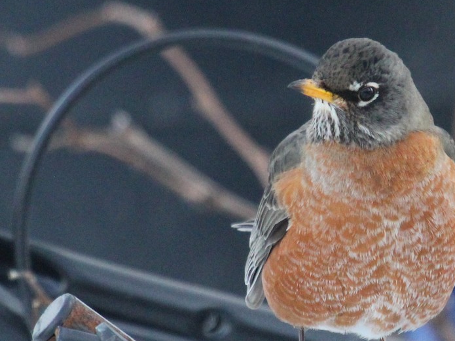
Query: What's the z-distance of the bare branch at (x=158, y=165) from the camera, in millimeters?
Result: About 803 mm
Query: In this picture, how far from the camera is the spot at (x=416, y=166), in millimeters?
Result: About 529 mm
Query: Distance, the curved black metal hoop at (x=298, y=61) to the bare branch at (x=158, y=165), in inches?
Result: About 10.0 in
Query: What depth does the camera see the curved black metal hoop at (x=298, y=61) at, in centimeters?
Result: About 57.1 cm
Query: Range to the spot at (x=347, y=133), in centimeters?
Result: About 52.8 cm
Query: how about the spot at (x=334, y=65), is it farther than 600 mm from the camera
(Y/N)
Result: N
